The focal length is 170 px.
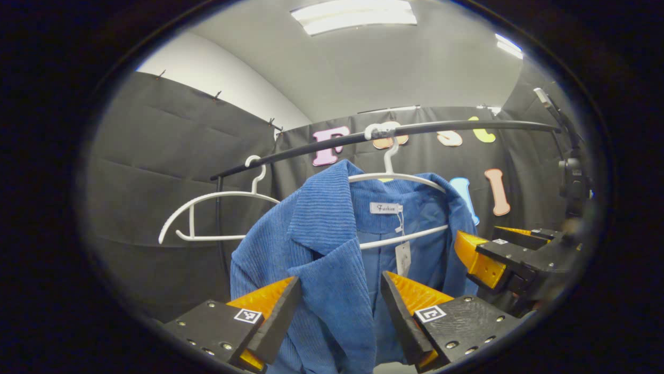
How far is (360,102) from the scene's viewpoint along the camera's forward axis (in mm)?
2529

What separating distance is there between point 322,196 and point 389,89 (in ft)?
9.07

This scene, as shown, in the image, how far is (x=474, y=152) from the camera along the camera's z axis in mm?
707

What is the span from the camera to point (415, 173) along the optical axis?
859 mm

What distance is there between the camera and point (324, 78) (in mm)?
1974

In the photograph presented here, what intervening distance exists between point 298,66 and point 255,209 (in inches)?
84.11

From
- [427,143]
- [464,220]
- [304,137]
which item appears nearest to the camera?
[464,220]

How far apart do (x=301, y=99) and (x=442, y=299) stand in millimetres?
2995

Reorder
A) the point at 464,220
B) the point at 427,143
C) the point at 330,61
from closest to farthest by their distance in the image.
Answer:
1. the point at 464,220
2. the point at 427,143
3. the point at 330,61

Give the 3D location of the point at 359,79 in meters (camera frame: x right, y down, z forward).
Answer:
(0.392, -1.813, 2.028)

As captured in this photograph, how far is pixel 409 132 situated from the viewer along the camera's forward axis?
9.55 inches

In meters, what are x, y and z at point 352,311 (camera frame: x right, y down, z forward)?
(0.019, 0.138, 0.124)

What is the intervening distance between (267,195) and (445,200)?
1.11 metres

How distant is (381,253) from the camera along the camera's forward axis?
8.24 inches

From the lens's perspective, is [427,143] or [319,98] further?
[319,98]

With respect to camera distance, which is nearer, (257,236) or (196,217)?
(257,236)

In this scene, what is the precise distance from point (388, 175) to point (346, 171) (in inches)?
2.92

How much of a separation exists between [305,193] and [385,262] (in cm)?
15.3

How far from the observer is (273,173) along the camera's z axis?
123.2 cm

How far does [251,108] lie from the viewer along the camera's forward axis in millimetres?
1584

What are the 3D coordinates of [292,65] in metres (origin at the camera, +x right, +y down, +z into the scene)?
(-0.548, -1.871, 1.699)

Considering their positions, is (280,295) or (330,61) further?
(330,61)

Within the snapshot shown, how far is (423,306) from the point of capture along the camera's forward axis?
0.07 metres
